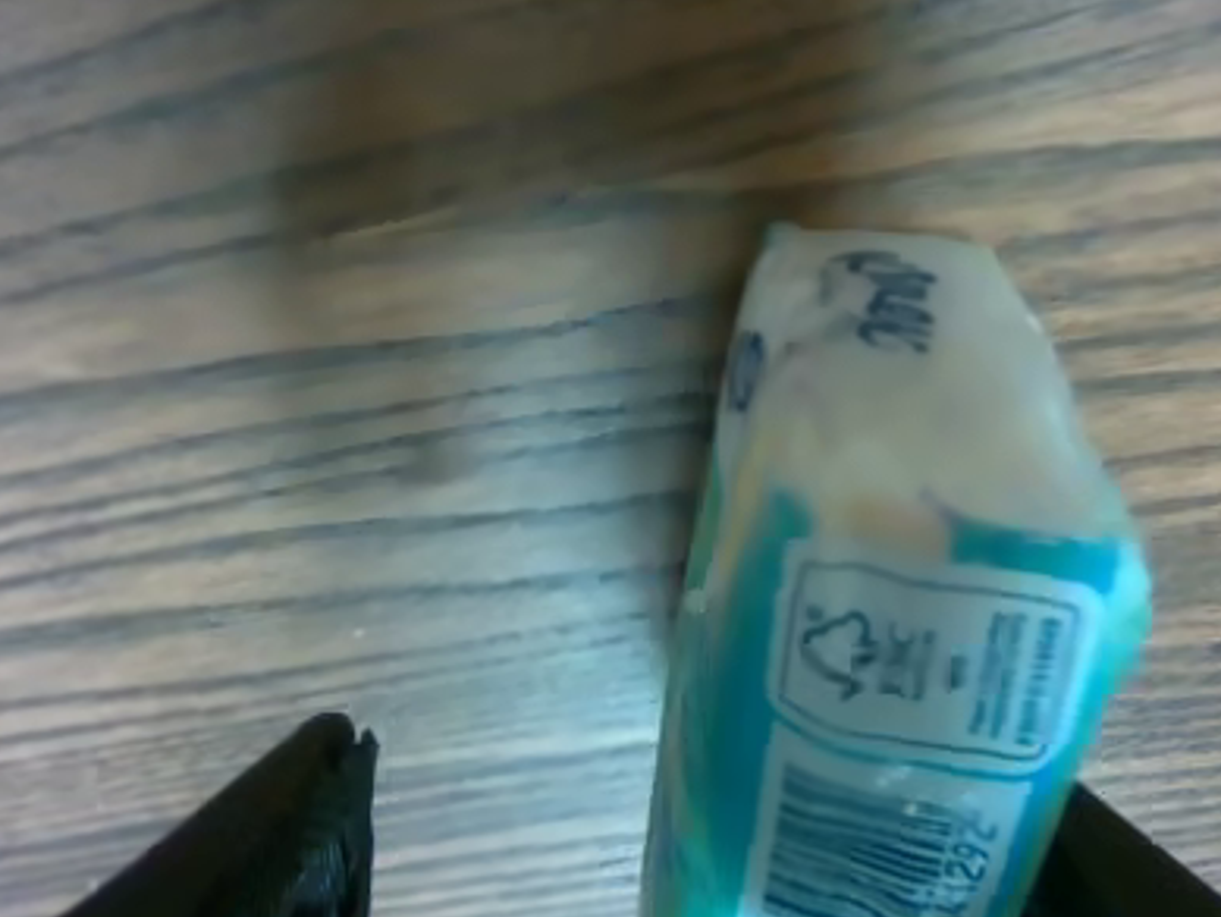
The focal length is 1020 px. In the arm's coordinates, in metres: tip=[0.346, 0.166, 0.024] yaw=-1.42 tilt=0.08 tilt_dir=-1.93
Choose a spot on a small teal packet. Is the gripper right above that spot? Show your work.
Small teal packet: pixel (905, 623)
Spot straight below the gripper: (673, 580)
Offset right in the picture ≈ 0.011 m
Offset up in the picture ≈ 0.035 m (as if seen from straight overhead; perspective puts the point's pixel below the landing spot)
Picture right, in the arm's axes = (cos(yaw), sin(yaw)) = (cos(-1.42), sin(-1.42)) = (0.150, -0.989)
Picture up, in the arm's axes = (-sin(yaw), cos(yaw)) = (0.989, 0.150)
Move = offset right * picture right + offset up * picture up = 0.011 * (0.150, -0.989) + 0.035 * (0.989, 0.150) = (0.036, -0.006) m
Goal = tip + move = (0.346, 0.166) + (0.036, -0.006) = (0.382, 0.160) m
Distance to move = sqrt(0.036^2 + (-0.006)^2) = 0.036 m
Lined up (within 0.02 m)? 0.036 >= 0.02, so no
